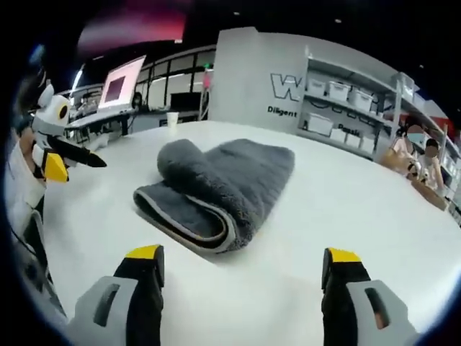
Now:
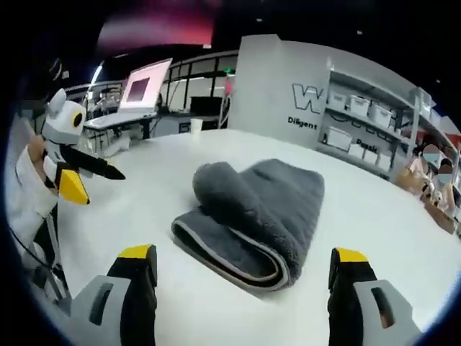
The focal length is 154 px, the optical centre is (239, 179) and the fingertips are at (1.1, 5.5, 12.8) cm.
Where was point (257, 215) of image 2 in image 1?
[206, 177]
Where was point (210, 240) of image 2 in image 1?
[166, 206]
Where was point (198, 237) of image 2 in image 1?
[154, 203]
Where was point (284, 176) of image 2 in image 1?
[250, 152]
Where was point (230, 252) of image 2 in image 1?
[184, 216]
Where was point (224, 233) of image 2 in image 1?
[181, 201]
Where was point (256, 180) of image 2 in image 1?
[220, 156]
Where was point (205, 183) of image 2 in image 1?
[165, 158]
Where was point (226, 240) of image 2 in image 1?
[182, 206]
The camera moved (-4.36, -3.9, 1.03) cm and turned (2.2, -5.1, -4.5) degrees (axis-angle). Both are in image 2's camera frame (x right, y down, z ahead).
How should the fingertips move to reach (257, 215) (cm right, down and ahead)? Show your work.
Same point in image 1: (206, 177)
Lens distortion: small
Corrected for the turn = (206, 177) rotated by (-2.2, 5.1, 4.5) degrees = (220, 181)
Disparity in x = 220 - 257 = -37 px
Pixels from centre = 220 - 239 = -19 px
Depth = (focal length · move right - pixels from centre · move ahead) / disparity = (154 · (-4.36) - (-19) · 1.03) / (-37) = (-671.44 - (-19.57)) / (-37) = -651.87 / (-37) = 17.6 cm
Right of the camera ≈ 2.2 cm
Down from the camera ≈ 4.2 cm
Offset = (right, down, depth) - fingertips = (2.2, 4.2, 17.6) - (1.1, 5.5, 12.8) = (1.1, -1.3, 4.8) cm
Between the fingers? no
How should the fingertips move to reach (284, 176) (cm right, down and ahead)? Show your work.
Same point in image 1: (250, 152)
Lens distortion: too large to triangulate
Depth by eye ≈ 35.3 cm
Right of the camera ≈ 10.7 cm
Down from the camera ≈ -0.8 cm
Offset = (right, down, depth) - fingertips = (10.7, -0.8, 35.3) - (1.1, 5.5, 12.8) = (9.6, -6.3, 22.5) cm
Between the fingers? no
